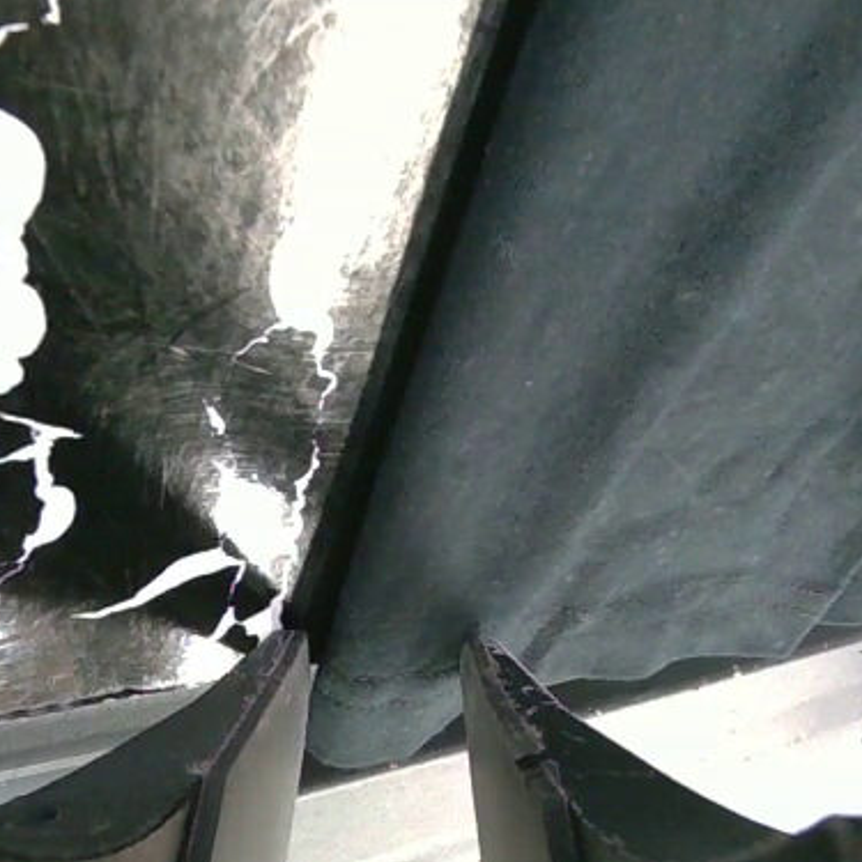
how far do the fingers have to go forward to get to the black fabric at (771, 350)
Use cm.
About 4.8 centimetres.
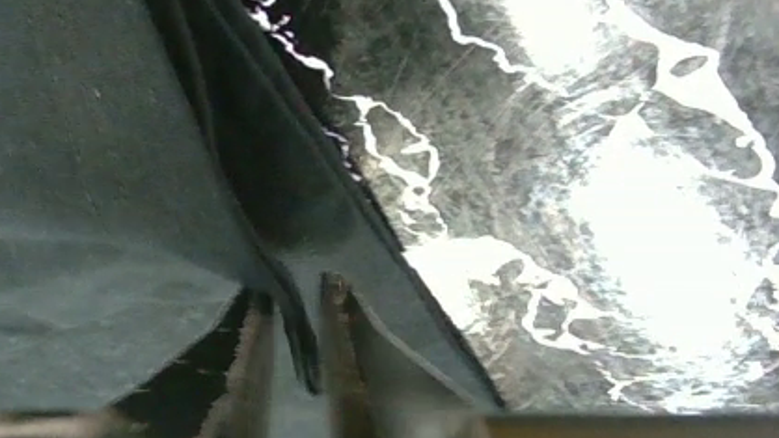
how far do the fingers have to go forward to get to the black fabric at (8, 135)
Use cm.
About 2.3 centimetres.
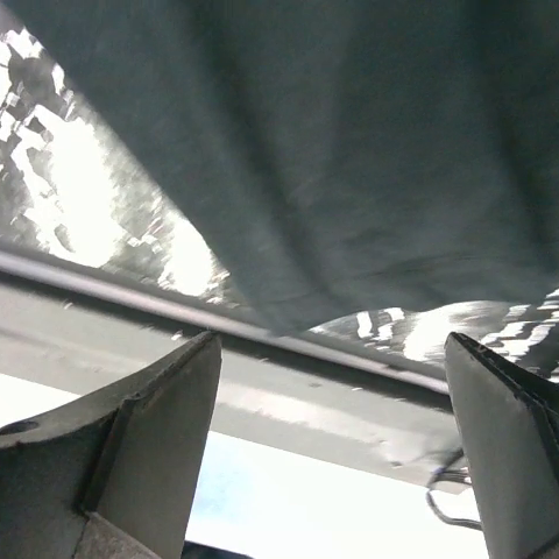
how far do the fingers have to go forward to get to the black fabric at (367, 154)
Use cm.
About 5.4 centimetres.
